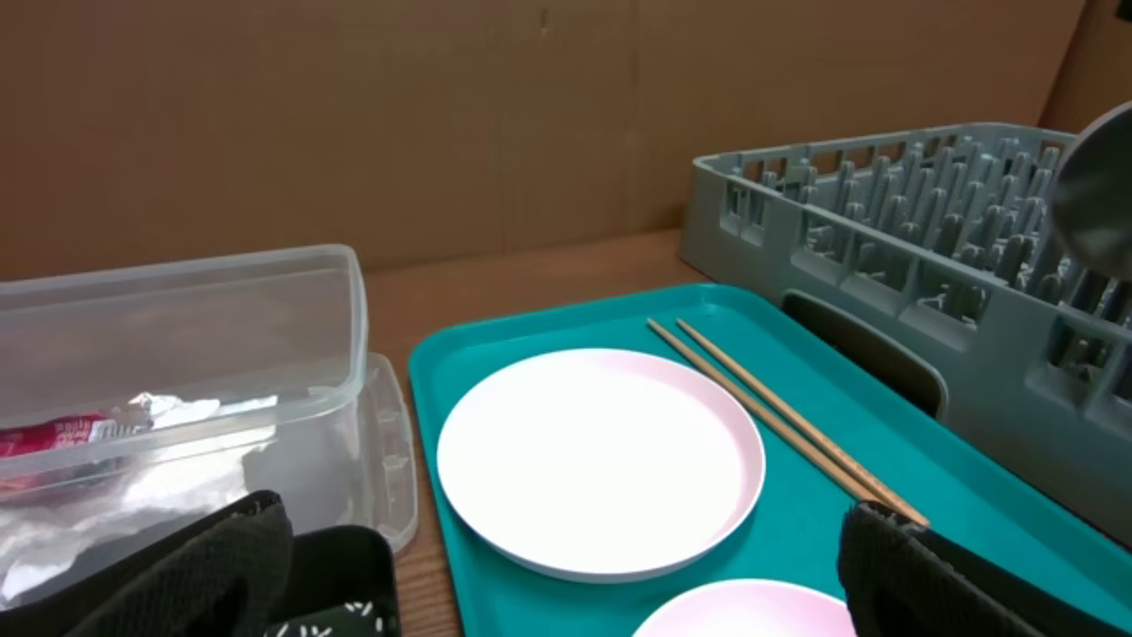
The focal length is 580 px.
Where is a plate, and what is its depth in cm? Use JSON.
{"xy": [604, 459], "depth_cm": 34.5}
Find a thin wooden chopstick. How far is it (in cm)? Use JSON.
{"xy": [803, 425], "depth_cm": 36.7}
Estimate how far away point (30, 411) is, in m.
0.356
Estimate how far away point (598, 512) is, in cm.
31.0
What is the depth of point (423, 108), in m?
0.539
